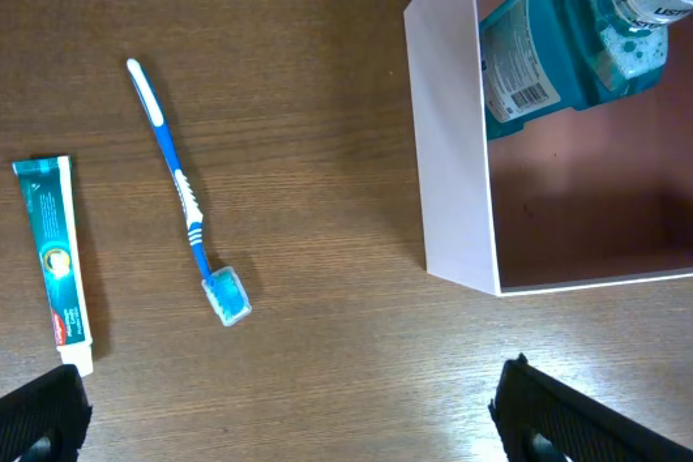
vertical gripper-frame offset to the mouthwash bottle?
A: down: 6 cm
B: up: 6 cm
B
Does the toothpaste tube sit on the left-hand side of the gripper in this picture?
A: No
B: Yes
B
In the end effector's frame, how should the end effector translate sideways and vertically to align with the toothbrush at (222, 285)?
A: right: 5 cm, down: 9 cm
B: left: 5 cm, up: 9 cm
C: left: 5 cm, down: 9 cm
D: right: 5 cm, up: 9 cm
C
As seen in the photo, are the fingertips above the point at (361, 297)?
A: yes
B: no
B
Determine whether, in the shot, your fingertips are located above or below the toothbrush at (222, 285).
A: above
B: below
B
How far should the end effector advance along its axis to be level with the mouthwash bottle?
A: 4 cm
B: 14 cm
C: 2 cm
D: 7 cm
B
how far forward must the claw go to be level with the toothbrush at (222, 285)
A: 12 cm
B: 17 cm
B
